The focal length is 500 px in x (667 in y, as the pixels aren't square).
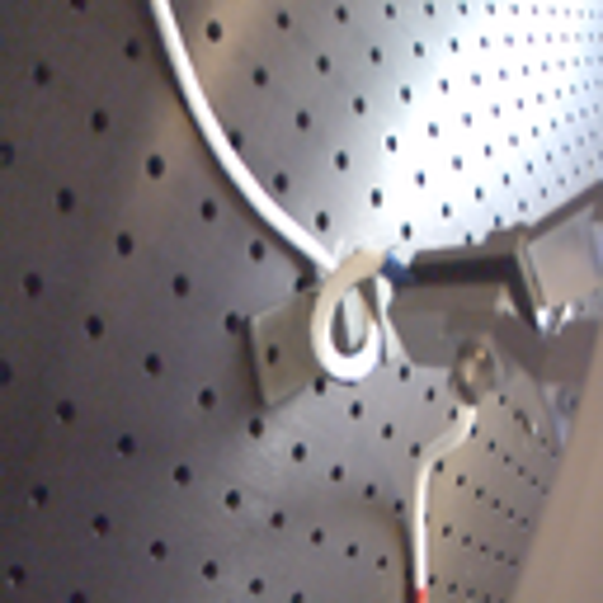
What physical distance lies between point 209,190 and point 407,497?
163 mm

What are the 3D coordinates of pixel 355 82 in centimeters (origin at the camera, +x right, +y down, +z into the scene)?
(2.4, -8.1, 23.0)

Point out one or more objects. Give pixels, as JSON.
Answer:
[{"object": "cable", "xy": [322, 327]}]

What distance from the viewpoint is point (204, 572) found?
0.641ft

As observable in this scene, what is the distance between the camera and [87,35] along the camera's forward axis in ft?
0.51

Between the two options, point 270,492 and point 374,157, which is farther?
point 374,157

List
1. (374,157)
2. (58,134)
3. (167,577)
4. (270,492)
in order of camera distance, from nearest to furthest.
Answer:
(58,134), (167,577), (270,492), (374,157)

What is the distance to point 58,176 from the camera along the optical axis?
0.502 ft

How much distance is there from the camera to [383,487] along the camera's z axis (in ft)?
0.82

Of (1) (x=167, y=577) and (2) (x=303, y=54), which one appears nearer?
(1) (x=167, y=577)

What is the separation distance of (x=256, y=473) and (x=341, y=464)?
47 mm

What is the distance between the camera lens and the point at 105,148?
16.3cm

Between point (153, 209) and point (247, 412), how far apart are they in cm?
7.2

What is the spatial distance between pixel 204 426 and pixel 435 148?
0.557 ft

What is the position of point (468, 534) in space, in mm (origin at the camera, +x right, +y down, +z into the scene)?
(106, 112, 298)

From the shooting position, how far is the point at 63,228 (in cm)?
15.5

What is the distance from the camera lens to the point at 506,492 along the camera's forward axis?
323 millimetres

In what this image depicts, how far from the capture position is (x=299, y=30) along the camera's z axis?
0.21 m
